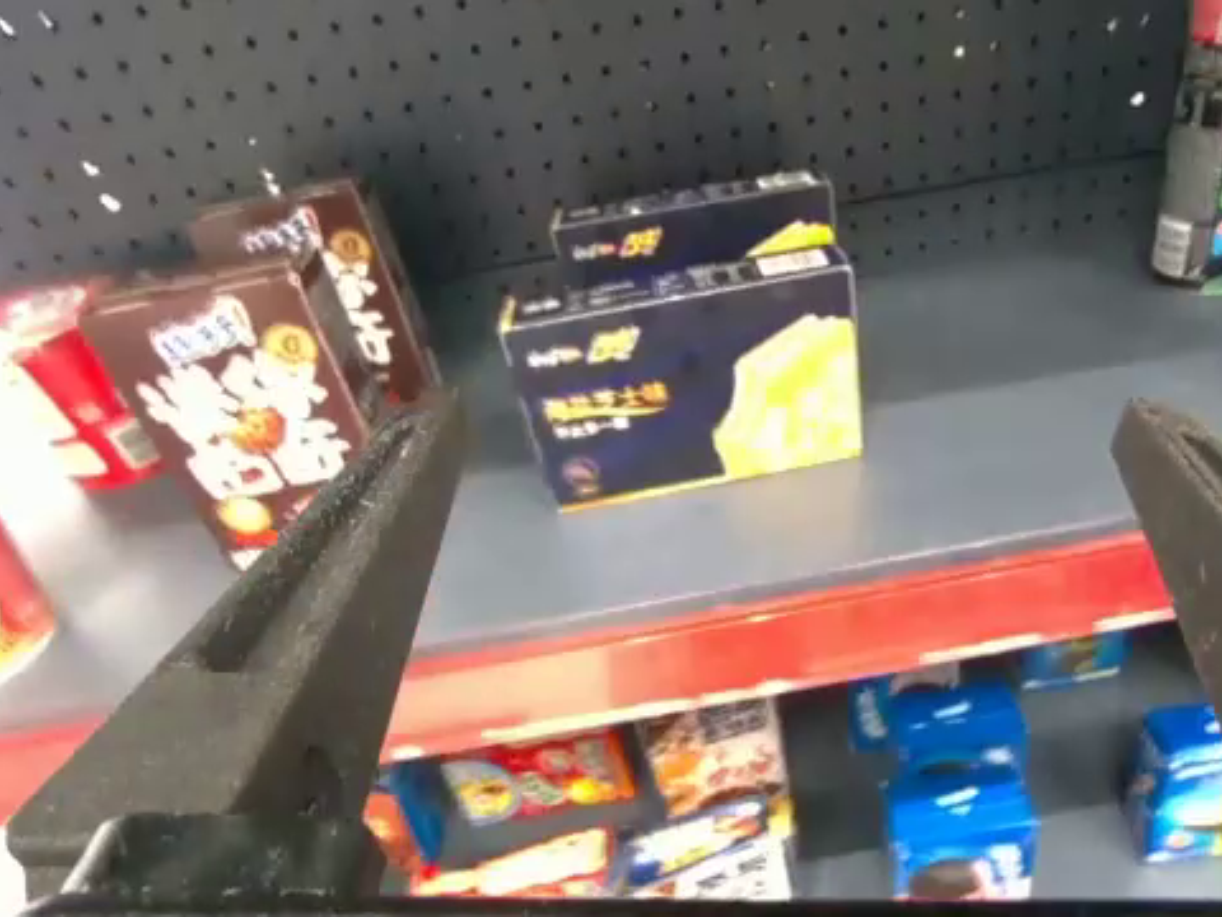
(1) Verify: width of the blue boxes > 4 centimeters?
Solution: yes
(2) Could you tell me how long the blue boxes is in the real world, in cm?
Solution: 15.3 centimeters
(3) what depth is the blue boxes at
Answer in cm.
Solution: 36.4 centimeters
